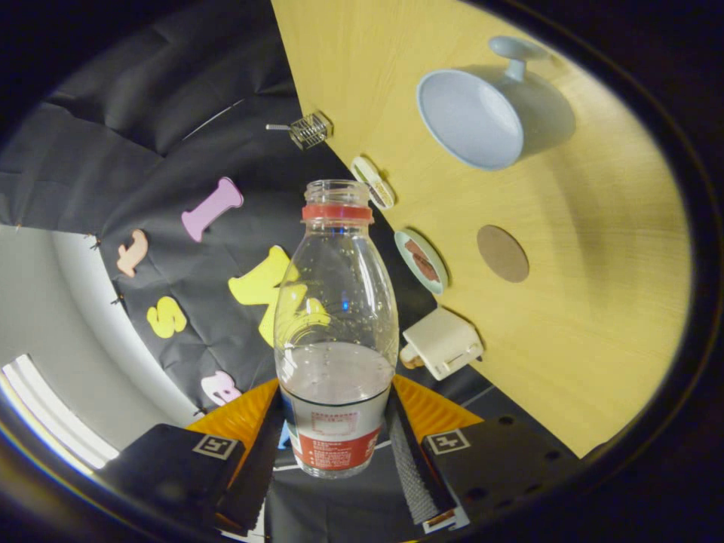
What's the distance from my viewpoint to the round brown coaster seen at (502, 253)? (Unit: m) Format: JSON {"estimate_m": 0.311}
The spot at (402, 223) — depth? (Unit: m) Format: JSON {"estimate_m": 0.640}
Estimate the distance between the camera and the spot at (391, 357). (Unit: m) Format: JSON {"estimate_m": 0.109}
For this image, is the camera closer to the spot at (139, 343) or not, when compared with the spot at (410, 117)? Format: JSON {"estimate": false}
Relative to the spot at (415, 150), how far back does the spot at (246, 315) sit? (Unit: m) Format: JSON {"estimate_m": 0.537}
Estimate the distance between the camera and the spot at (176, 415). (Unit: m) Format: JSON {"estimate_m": 1.164}
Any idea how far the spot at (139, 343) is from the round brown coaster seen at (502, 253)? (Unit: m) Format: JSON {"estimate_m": 1.846}
